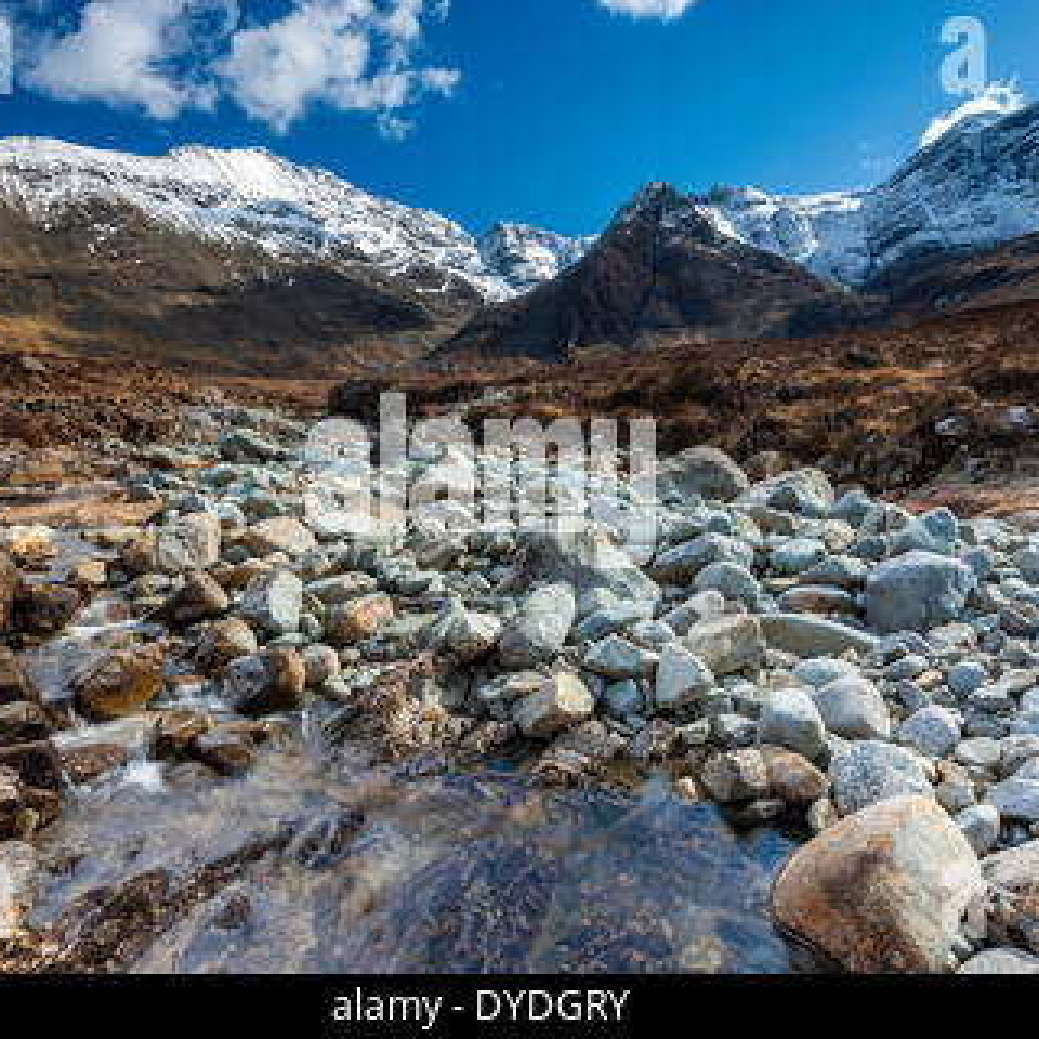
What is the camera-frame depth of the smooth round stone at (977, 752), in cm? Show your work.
Opposite edges: (954, 749), (1002, 753)
Physical size across the view ≈ 27.9 cm
Size in the image = sqrt((1002 - 954)^2 + (753 - 749)^2) = 48 px
Focal length ≈ 660 px
Depth = focal length * physical size / size in the image = 660 * 27.9 / 48 = 383.6 cm
